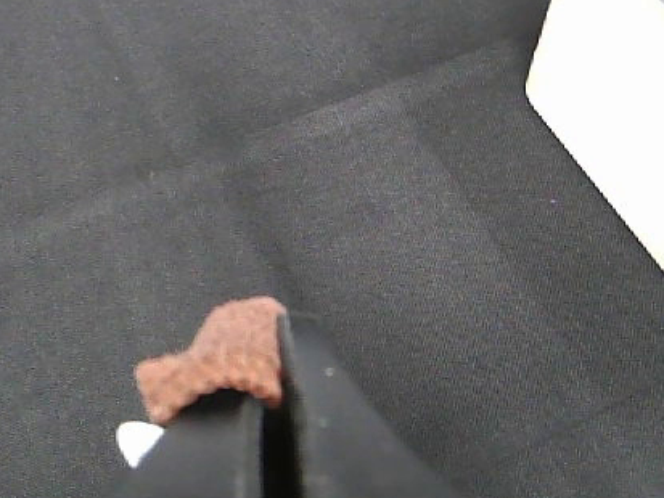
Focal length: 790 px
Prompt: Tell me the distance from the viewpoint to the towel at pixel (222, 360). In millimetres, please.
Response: 99mm or so.

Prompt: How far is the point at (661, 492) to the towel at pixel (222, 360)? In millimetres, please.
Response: It's about 510mm.

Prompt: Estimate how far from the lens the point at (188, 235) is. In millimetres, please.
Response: 598mm or so.

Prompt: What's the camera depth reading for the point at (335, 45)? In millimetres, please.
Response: That's 679mm.

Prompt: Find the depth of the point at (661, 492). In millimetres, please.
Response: Roughly 540mm.

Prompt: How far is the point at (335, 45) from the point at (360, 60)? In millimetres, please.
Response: Approximately 27mm.

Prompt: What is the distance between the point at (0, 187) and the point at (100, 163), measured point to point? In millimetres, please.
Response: They're about 80mm apart.

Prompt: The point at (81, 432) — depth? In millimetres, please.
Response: Maybe 536mm.

